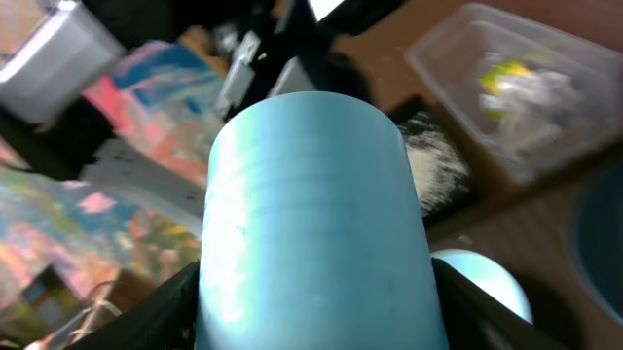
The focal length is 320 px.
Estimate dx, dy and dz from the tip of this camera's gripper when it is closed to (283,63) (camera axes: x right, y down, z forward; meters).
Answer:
(-0.015, -0.100, 0.092)

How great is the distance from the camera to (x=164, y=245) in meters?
1.442

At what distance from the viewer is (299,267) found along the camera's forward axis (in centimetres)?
6.8

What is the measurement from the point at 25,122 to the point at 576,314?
535 millimetres

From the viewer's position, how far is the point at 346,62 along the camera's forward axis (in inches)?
8.60

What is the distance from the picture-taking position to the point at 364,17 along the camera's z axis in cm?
18.7

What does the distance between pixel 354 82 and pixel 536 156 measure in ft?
0.801

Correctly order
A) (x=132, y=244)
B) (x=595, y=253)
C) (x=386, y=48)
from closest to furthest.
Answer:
(x=595, y=253)
(x=386, y=48)
(x=132, y=244)

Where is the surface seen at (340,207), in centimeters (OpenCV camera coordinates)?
(0.7, 0.8, 7.4)

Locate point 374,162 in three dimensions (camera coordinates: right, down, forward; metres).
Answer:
(0.018, -0.003, 0.085)

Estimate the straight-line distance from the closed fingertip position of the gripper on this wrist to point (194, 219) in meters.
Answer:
0.386

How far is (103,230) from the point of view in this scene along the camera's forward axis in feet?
4.536

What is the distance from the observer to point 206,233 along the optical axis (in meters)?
0.089

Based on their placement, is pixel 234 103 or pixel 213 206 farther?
pixel 234 103

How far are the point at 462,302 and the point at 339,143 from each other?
0.048 meters

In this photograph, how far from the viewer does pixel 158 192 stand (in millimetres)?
420

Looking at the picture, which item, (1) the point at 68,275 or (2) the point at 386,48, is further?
(1) the point at 68,275

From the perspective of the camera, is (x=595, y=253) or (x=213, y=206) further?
(x=595, y=253)

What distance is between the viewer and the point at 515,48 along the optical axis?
1.545 ft

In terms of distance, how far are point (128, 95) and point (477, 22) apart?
38.97 inches

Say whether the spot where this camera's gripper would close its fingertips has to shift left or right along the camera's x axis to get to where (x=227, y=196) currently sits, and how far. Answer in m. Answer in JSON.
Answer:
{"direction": "left", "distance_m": 0.022}

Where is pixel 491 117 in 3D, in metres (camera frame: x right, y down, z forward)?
(0.264, -0.082, 0.454)

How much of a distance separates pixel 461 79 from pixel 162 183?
0.524m

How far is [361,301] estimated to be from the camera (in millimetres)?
65

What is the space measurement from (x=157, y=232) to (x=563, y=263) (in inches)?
56.72

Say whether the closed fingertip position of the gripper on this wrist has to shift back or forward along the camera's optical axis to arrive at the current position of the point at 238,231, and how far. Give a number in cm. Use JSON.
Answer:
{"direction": "back", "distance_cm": 1.8}

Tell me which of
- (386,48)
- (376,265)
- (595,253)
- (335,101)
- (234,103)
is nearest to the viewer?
(376,265)
